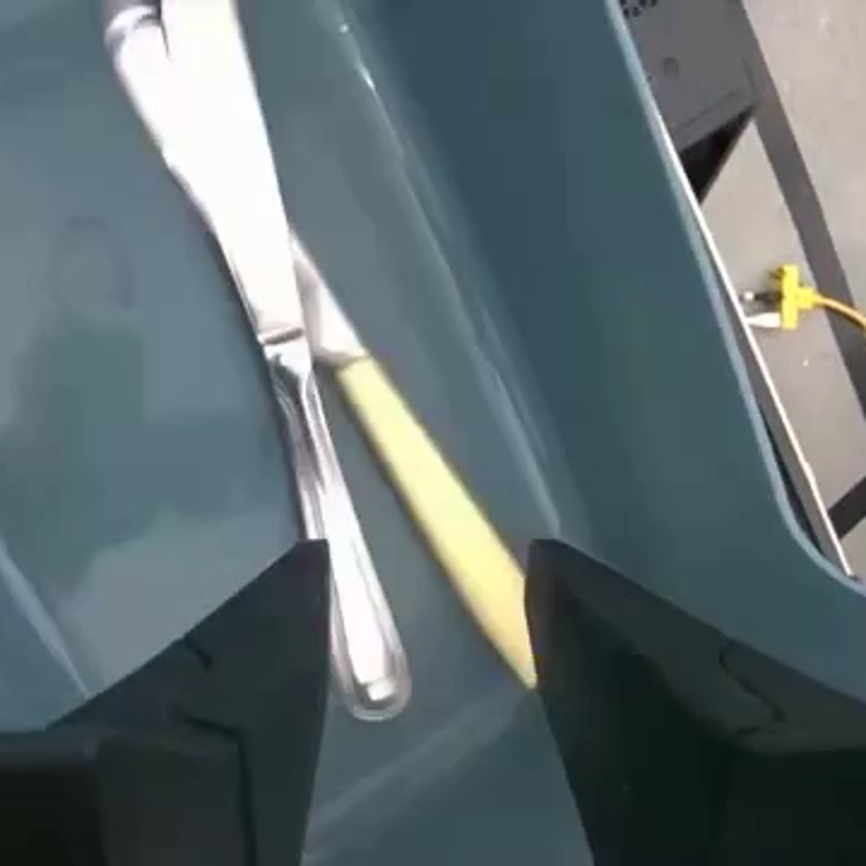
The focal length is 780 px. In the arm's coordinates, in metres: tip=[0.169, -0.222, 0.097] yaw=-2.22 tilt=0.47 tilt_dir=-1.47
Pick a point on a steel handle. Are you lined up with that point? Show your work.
Steel handle: pixel (364, 636)
Where the gripper would land: (263, 486)
Offset right in the image: about 0.029 m
Offset up in the image: about -0.043 m
Image right, in the arm's axes = (cos(yaw), sin(yaw)) = (cos(-2.22), sin(-2.22)) = (-0.605, -0.797)
Image up, in the arm's axes = (-sin(yaw), cos(yaw)) = (0.797, -0.605)
Move = offset right * image right + offset up * image up = 0.029 * (-0.605, -0.797) + (-0.043) * (0.797, -0.605) = (-0.052, 0.003) m
New position = tip + move = (0.169, -0.222) + (-0.052, 0.003) = (0.117, -0.219) m
Length of the move = sqrt((-0.052)^2 + 0.003^2) = 0.052 m
Lined up (within 0.02 m)? 0.052 >= 0.02, so no
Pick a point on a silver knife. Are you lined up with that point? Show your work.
Silver knife: pixel (176, 44)
Where the gripper would land: (263, 486)
Offset right in the image: about -0.023 m
Offset up in the image: about 0.112 m
Image right, in the arm's axes = (cos(yaw), sin(yaw)) = (cos(-2.22), sin(-2.22)) = (-0.605, -0.797)
Image up, in the arm's axes = (-sin(yaw), cos(yaw)) = (0.797, -0.605)
Move = offset right * image right + offset up * image up = -0.023 * (-0.605, -0.797) + 0.112 * (0.797, -0.605) = (0.103, -0.049) m
New position = tip + move = (0.169, -0.222) + (0.103, -0.049) = (0.272, -0.271) m
Length of the move = sqrt(0.103^2 + (-0.049)^2) = 0.114 m
Lined up (within 0.02 m)? 0.114 >= 0.02, so no
